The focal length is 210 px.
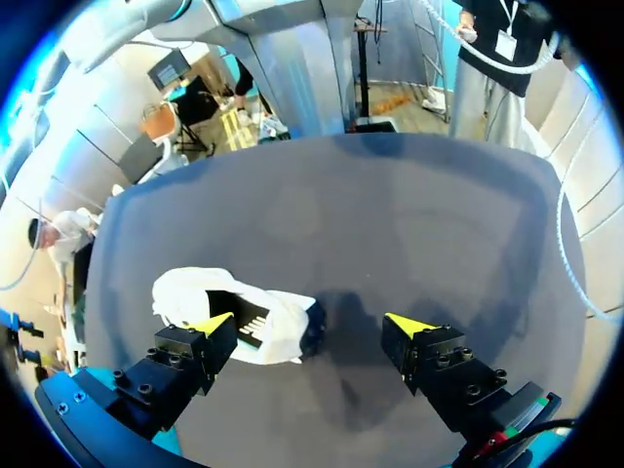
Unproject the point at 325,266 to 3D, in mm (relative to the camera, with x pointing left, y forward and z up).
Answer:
(-21, 292, -40)

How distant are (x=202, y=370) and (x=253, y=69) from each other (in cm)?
76.6

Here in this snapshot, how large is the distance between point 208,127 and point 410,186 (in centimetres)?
235.8

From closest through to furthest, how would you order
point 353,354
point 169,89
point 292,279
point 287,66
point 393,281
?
point 353,354 → point 393,281 → point 292,279 → point 287,66 → point 169,89

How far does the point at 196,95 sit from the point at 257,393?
258.3 centimetres

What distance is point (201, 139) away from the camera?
70.81 inches

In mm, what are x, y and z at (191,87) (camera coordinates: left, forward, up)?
(1300, 1514, 1660)

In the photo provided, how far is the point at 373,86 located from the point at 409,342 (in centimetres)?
225.9

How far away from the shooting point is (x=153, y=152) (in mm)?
1030

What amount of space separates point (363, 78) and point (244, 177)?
104.3 centimetres

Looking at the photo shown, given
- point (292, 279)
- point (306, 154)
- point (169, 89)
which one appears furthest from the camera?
point (169, 89)

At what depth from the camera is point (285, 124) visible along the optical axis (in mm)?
732

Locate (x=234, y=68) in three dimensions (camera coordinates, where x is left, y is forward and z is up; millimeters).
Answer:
(912, 1722, 2047)

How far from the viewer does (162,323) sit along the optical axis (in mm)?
315

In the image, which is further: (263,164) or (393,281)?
(263,164)

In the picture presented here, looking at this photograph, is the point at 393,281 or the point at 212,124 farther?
the point at 212,124

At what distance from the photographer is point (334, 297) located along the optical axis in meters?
0.27

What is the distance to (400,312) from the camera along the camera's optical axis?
0.25m

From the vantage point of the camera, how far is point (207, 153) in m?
1.66

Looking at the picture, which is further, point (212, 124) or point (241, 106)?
point (212, 124)

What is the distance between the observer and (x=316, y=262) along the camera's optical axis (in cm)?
29.7

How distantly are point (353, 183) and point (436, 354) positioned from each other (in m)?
0.30

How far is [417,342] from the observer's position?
0.224 ft
